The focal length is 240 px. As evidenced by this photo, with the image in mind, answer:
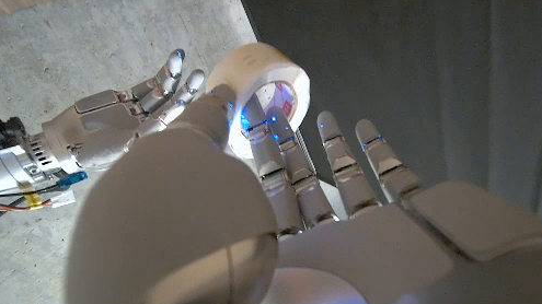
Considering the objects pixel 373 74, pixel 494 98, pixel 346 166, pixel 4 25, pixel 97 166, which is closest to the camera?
pixel 346 166

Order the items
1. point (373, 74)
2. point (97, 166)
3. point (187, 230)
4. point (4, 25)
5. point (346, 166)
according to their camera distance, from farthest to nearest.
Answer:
point (4, 25)
point (373, 74)
point (97, 166)
point (346, 166)
point (187, 230)

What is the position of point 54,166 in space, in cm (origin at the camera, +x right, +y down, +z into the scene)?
(-24.3, 1.6, 29.6)

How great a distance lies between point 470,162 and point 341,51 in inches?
15.34

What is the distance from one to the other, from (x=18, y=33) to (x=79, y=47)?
0.379ft

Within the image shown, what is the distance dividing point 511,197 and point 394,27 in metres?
0.407

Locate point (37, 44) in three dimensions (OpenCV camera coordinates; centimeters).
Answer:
(-59.8, -25.3, 69.5)

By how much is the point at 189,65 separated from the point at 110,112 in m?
0.597

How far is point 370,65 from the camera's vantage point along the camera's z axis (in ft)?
1.919

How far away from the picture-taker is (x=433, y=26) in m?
0.433

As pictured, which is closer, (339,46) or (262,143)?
(262,143)

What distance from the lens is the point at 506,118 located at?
1.338ft

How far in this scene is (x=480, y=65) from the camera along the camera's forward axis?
0.401 m

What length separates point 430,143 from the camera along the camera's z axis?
559mm

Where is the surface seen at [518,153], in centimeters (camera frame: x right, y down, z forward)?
(46.3, 0.3, 42.0)

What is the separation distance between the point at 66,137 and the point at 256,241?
0.346m

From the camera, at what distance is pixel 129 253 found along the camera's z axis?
0.048m

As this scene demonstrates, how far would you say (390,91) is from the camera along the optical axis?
22.70 inches

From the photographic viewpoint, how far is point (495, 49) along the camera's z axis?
0.375m

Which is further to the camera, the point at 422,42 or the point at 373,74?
the point at 373,74

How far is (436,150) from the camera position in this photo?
0.557 meters

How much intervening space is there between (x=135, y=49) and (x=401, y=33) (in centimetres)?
74.4

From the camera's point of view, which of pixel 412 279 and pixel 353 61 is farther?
pixel 353 61
